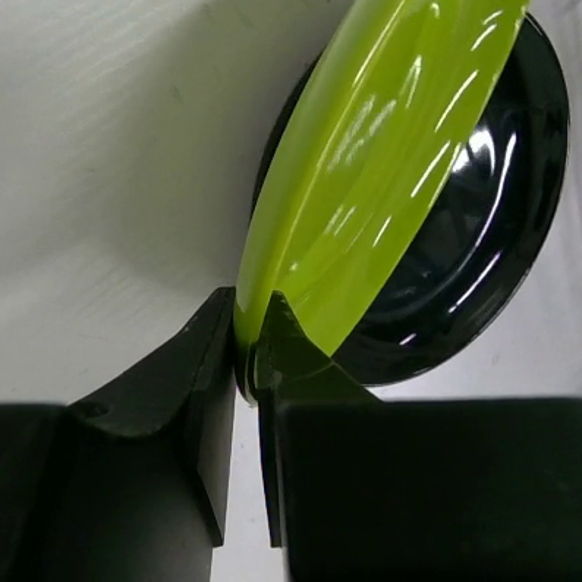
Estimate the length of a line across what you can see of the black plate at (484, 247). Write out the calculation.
Real size ≈ 13.6 cm
Edges: (392, 383), (564, 79)
Size in the image = √((564 − 392)² + (383 − 79)²) = 349 px
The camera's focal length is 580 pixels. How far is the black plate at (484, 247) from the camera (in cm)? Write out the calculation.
Depth = focal length × real size ÷ size in the image = 580 × 13.6 ÷ 349 = 22.6 cm
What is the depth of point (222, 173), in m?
0.181
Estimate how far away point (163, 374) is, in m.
0.089
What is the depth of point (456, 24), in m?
0.177
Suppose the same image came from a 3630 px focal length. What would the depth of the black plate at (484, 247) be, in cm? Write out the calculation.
Depth = focal length × real size ÷ size in the image = 3630 × 13.6 ÷ 349 = 141.5 cm
